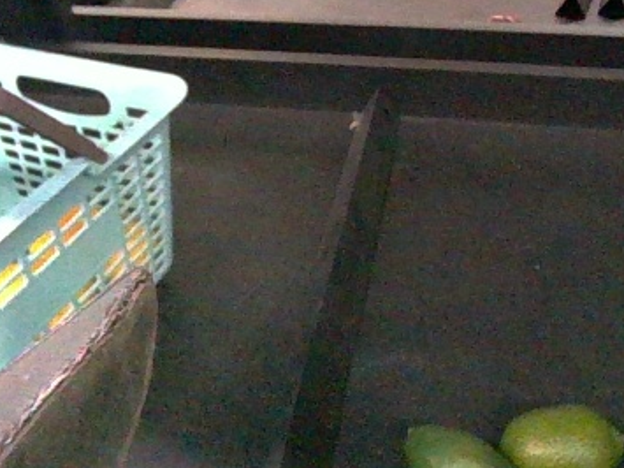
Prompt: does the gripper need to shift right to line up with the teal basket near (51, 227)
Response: no

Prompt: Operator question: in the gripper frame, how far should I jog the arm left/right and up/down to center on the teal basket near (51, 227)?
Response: left: 23.1 cm and down: 21.3 cm

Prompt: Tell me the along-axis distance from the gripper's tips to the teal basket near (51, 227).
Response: 29.5 cm

